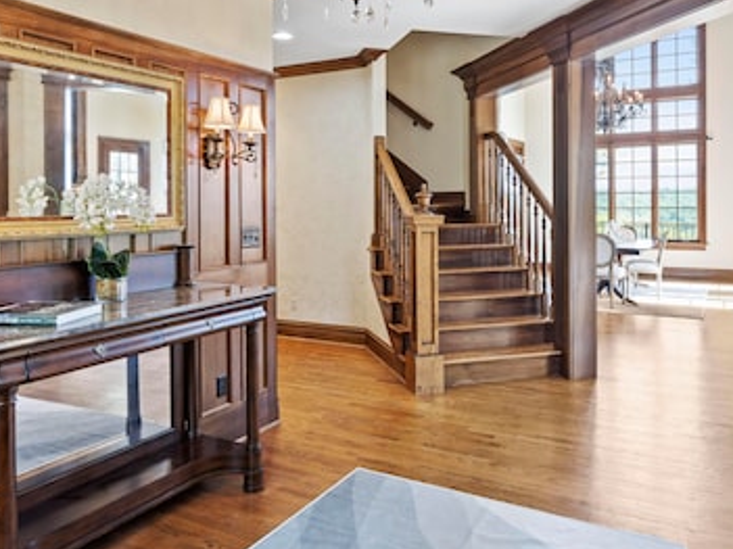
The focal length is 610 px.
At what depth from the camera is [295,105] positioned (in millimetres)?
5889

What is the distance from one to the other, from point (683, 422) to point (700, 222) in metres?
7.35

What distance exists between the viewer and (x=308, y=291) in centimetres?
609

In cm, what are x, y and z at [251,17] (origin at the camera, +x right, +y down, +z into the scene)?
(-70, -158, 361)

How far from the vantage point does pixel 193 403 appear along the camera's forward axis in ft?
10.9

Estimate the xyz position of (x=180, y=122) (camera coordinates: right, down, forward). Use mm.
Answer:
(-972, -810, 3175)

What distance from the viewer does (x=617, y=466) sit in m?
3.21

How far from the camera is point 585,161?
14.9ft

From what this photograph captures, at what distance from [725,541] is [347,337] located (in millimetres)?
3772

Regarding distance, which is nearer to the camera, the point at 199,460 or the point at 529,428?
the point at 199,460

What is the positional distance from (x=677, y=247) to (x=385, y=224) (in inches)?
273

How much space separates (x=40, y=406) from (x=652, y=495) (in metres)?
2.79

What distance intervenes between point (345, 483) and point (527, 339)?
242cm

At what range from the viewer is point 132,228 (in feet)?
9.59

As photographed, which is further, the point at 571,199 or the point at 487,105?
the point at 487,105

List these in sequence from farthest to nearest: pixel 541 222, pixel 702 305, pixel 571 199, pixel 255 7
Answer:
pixel 702 305
pixel 541 222
pixel 571 199
pixel 255 7

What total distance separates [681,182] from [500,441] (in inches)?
330

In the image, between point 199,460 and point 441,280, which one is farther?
point 441,280

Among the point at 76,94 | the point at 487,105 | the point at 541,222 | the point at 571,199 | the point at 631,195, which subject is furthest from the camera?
the point at 631,195

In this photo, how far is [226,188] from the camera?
11.7ft

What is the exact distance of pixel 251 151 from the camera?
11.9 feet

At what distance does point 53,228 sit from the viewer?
102 inches

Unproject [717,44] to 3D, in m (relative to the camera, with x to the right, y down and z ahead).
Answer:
(5.78, -3.79, 9.49)
